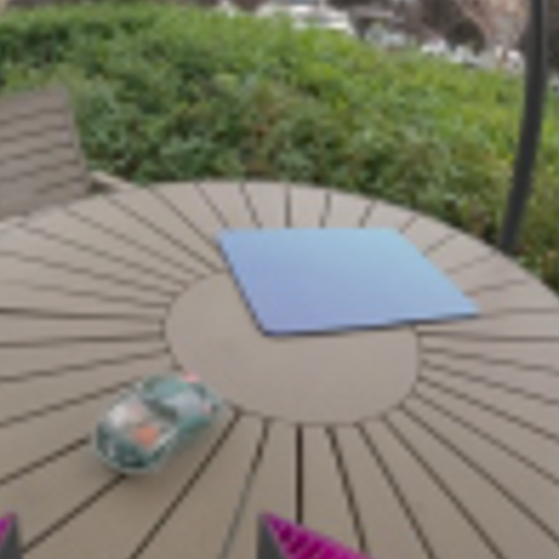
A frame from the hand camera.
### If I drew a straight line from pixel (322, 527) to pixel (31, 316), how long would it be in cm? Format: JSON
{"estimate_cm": 32.2}

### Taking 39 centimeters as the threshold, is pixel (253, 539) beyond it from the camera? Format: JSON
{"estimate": false}

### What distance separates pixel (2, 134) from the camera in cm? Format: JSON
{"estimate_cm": 96.7}

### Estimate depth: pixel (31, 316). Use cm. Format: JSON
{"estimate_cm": 42.5}

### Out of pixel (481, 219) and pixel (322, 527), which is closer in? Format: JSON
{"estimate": "pixel (322, 527)"}

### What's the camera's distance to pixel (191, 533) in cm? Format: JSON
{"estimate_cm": 26.5}

